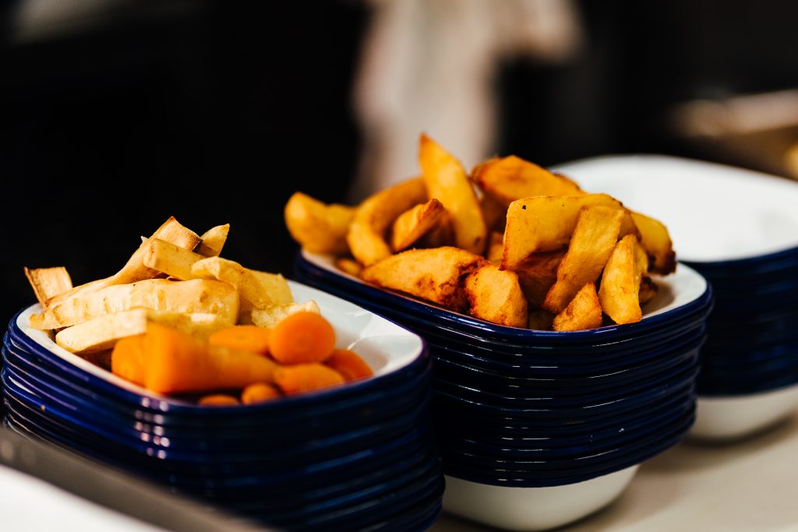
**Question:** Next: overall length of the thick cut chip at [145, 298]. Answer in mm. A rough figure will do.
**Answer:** 88

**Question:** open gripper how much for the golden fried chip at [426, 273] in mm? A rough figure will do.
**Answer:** 23

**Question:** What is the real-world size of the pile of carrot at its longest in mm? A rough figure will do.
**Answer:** 98

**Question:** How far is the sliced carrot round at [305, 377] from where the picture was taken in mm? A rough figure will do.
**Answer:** 548

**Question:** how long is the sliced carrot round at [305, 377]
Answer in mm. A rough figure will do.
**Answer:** 26

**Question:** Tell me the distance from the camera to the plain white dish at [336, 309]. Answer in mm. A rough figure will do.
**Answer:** 636

